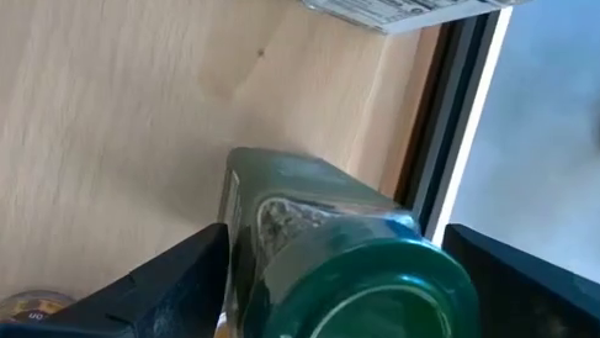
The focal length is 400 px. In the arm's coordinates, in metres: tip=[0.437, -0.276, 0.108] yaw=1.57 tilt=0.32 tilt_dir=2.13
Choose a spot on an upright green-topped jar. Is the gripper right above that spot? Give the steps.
Upright green-topped jar: at (355, 317)
Going straight down, the gripper lands at: (339, 239)
Error right in the image ≈ -0.012 m, ignoring height (the point only appears right of the landing spot because of the viewpoint)
Error up in the image ≈ 0.002 m
Image right, in the arm's axes = (cos(yaw), sin(yaw)) = (cos(1.57), sin(1.57)) = (0.001, 1.000)
Image up, in the arm's axes = (-sin(yaw), cos(yaw)) = (-1.000, 0.001)
Move = error right · image right + error up · image up = -0.012 · (0.001, 1.000) + 0.002 · (-1.000, 0.001) = (-0.002, -0.012) m
New position = tip + move = (0.437, -0.276) + (-0.002, -0.012) = (0.435, -0.288) m
Length of the move = √((-0.002)² + (-0.012)²) = 0.012 m
Lined up (within 0.02 m)? 0.012 < 0.02, so yes
